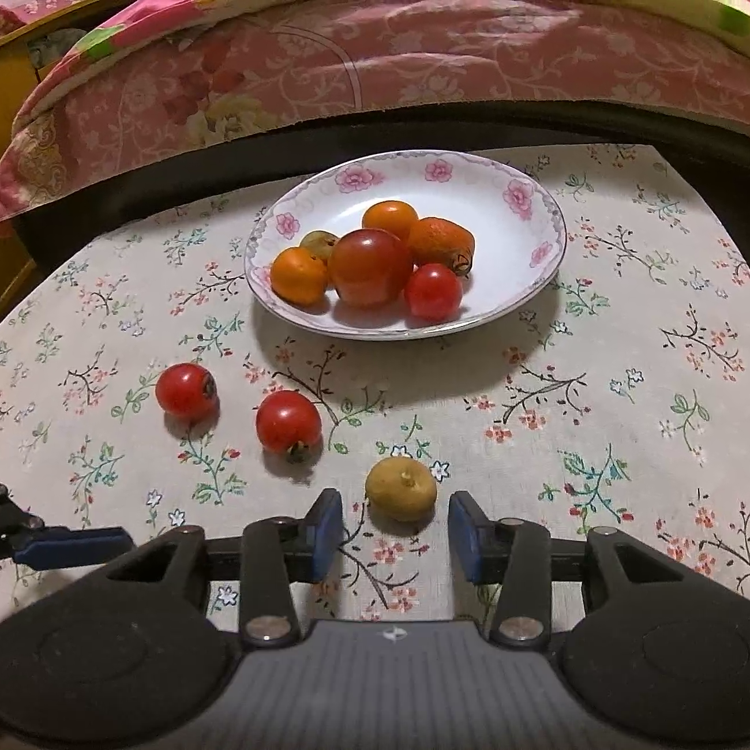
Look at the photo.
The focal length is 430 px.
[request] Pick the floral cloth @ (x=644, y=399) as your reference: is the red tomato @ (x=433, y=292) to the left or to the right in the frame?
[reply] left
[request] Vertically in the frame, which direction is the white floral plate @ (x=513, y=217) from the floral cloth @ (x=644, y=399): down or up?
[reply] up
[request] Which lateral direction should the white floral plate @ (x=513, y=217) be displaced in so that it is horizontally centred in the frame, the camera remaining stationary?
[reply] left
[request] Is the red tomato @ (x=433, y=292) too wide for a parallel gripper with a 0.07 meters stroke?
[reply] no
